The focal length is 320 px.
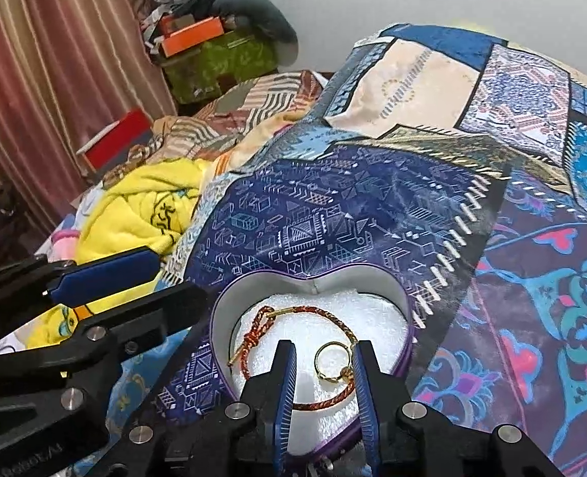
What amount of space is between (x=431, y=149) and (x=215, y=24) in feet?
4.476

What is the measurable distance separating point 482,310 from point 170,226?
15.29 inches

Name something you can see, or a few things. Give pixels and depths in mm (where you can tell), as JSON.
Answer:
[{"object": "braided red-and-gold bracelet", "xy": [274, 332]}, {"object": "heart-shaped tin", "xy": [315, 375], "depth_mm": 135}, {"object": "patchwork bedspread", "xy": [560, 253], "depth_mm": 146}]

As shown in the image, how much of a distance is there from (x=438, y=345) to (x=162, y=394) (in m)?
0.174

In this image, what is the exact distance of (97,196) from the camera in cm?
69.2

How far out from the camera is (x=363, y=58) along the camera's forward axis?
1.593 feet

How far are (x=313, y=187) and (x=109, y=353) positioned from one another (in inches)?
7.31

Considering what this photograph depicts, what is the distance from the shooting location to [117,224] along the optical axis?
1.327ft

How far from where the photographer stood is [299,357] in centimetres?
14.3

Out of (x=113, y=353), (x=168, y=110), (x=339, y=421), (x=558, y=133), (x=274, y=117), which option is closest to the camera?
(x=113, y=353)

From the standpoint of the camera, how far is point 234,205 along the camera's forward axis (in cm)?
26.3

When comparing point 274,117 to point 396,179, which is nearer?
point 396,179

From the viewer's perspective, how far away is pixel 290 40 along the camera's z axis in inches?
56.48

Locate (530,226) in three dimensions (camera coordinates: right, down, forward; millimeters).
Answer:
(153, -12, 163)

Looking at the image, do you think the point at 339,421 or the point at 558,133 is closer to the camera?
the point at 339,421

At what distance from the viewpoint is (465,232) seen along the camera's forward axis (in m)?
0.180

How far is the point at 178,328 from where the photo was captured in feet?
0.373

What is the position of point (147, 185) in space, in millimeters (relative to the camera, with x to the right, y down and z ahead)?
(-215, -81, 428)
